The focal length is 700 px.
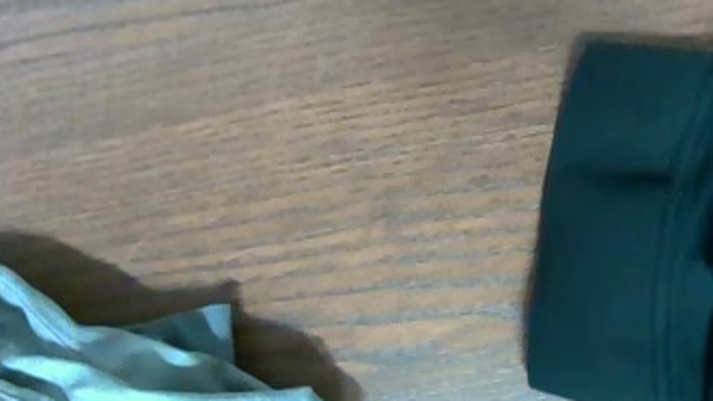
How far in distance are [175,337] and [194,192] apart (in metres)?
0.073

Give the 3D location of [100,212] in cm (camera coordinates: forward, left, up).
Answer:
(38.3, 12.6, -0.7)

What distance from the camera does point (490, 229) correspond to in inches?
13.38

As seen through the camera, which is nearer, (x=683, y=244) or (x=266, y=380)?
(x=683, y=244)

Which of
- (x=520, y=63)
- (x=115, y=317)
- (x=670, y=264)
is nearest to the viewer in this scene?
(x=670, y=264)

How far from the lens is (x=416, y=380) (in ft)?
1.111

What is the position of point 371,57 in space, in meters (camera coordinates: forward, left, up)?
(0.363, -0.009, 0.072)

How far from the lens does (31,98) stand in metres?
0.398

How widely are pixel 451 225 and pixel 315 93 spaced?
0.315ft

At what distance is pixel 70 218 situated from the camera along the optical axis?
1.266ft

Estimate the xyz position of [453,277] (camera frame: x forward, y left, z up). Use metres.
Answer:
(0.341, -0.048, -0.038)

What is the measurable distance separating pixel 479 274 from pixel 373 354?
0.213 feet

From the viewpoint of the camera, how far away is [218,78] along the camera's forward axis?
379mm

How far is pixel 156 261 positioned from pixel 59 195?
62mm

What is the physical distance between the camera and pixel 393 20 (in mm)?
363

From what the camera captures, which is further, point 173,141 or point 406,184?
point 173,141

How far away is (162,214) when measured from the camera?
14.80 inches

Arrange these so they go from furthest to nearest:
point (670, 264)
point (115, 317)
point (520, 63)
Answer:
point (115, 317) → point (520, 63) → point (670, 264)

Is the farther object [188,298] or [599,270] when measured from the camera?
[188,298]

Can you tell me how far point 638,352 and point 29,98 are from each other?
1.088ft

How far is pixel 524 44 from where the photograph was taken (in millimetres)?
347

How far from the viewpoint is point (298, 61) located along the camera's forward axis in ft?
1.216
